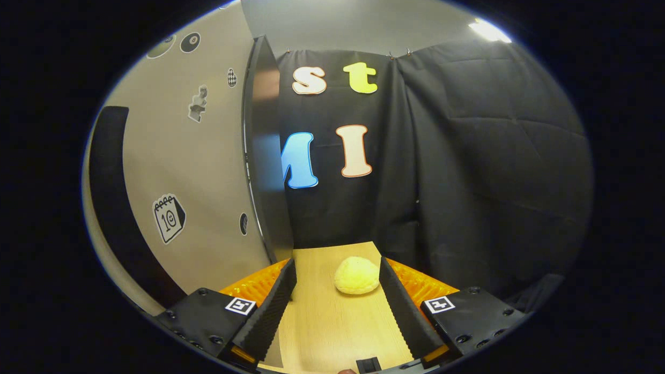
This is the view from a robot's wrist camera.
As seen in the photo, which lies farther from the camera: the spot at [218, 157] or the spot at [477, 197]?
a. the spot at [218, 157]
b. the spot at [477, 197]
b
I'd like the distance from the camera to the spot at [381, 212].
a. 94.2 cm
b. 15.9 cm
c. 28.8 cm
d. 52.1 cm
a
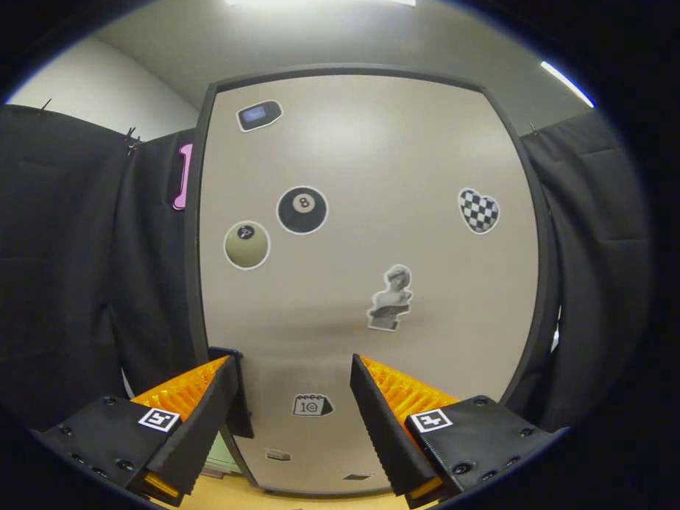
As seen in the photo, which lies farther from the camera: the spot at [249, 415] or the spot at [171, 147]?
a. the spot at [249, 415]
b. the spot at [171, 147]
b
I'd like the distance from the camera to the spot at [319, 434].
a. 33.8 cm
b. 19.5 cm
b
